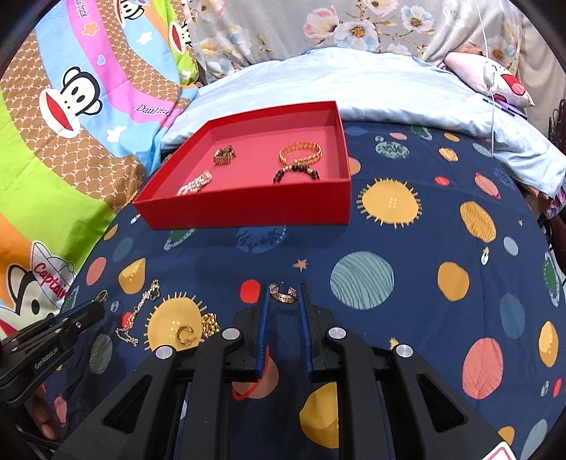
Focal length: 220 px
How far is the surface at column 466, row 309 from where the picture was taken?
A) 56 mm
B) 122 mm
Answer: B) 122 mm
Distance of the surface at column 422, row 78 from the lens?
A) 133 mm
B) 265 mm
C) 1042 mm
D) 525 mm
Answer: D) 525 mm
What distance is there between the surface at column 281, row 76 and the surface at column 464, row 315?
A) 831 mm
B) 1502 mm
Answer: A) 831 mm
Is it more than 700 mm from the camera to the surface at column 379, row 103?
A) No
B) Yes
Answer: A) No
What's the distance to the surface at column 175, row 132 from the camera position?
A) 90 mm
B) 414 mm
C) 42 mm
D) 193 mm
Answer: B) 414 mm
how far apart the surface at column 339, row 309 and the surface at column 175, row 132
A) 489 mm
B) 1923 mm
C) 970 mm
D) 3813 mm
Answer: A) 489 mm
